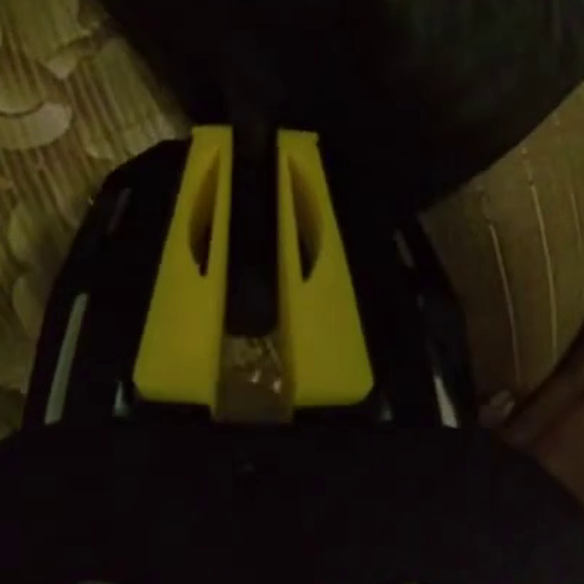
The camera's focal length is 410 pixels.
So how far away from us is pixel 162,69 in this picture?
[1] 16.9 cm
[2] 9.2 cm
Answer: 1
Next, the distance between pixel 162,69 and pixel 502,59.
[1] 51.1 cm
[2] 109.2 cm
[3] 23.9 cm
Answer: 3
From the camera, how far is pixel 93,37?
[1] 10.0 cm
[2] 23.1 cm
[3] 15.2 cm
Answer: 3
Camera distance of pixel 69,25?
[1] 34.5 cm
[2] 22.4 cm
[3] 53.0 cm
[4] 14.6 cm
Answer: 4
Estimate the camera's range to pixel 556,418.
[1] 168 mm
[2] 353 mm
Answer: 2
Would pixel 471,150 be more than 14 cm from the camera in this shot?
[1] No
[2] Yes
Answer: 2
